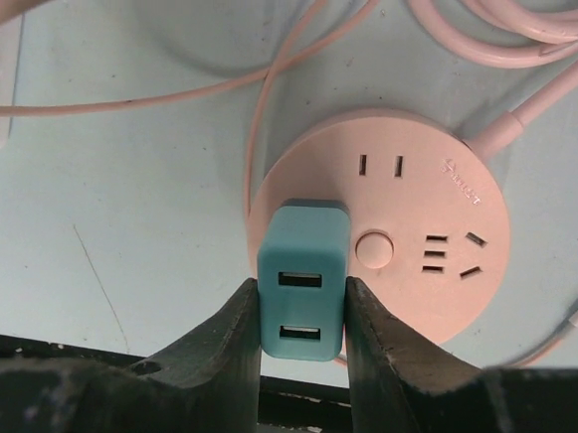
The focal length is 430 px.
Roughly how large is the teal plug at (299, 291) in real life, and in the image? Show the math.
Actual size ≈ 5.5 cm
Opposite edges: (295, 359), (306, 201)
Apparent size = √((306 - 295)² + (359 - 201)²) = 158 px
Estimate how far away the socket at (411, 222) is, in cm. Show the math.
Actual size ≈ 9.4 cm
Opposite edges: (270, 169), (507, 259)
Apparent size = √((507 - 270)² + (259 - 169)²) = 254 px
Distance from the camera = focal length · actual size / apparent size = 430 · 9.4 / 254 = 15.9 cm
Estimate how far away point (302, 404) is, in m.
0.226
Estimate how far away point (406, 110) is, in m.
0.163
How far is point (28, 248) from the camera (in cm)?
19.4
